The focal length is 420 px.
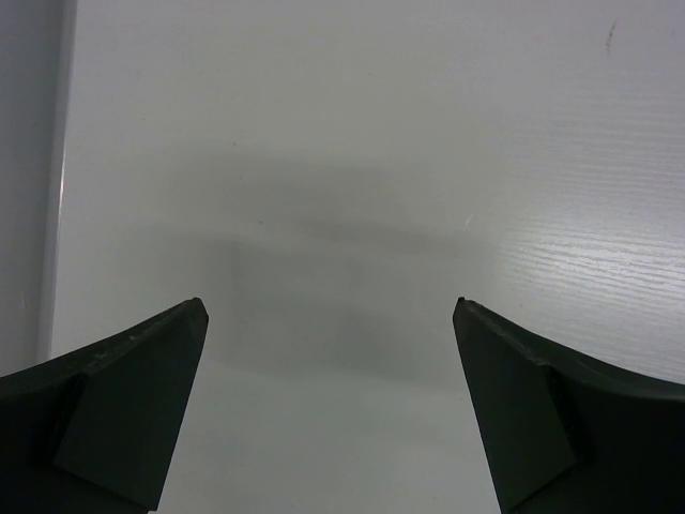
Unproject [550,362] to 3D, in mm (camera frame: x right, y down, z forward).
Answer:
(43, 22, 87)

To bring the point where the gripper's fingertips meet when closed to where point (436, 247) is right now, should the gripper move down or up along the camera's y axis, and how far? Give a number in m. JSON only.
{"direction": "up", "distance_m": 0.024}

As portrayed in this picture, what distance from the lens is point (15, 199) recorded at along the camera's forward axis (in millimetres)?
315

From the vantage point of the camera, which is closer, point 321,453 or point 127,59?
point 321,453

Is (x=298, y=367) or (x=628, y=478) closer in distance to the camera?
(x=628, y=478)

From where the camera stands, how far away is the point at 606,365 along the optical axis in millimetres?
87

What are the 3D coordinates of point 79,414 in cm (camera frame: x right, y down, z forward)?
(-5.2, 3.0, 8.0)

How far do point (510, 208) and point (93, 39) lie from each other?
29.9cm

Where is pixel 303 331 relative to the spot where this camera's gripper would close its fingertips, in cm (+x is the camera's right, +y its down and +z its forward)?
(-2.0, 2.7, 10.7)

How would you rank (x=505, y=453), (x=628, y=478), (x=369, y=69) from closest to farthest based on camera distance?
1. (x=628, y=478)
2. (x=505, y=453)
3. (x=369, y=69)

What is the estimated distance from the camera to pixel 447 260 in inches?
9.13

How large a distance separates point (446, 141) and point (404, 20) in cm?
7.3

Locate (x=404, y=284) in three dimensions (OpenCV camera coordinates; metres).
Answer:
(0.033, 0.015, 0.239)

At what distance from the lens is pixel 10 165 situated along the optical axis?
0.315 metres

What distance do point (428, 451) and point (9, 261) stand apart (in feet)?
1.105

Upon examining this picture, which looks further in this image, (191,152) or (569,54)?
(191,152)

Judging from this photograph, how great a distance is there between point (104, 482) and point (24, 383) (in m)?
0.028

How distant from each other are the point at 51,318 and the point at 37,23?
0.216 m

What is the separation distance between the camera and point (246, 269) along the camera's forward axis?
0.868 ft

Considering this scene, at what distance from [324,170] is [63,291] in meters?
0.216

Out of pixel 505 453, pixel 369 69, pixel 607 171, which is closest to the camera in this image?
pixel 505 453

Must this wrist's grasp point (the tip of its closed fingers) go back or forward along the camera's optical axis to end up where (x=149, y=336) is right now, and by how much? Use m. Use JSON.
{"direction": "back", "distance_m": 0.040}

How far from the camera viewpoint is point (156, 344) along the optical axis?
0.113 m

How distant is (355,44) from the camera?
9.47 inches

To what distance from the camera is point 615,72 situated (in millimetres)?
207

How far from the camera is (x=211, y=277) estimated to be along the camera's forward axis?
0.891ft

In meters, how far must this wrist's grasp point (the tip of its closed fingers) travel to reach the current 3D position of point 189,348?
0.048
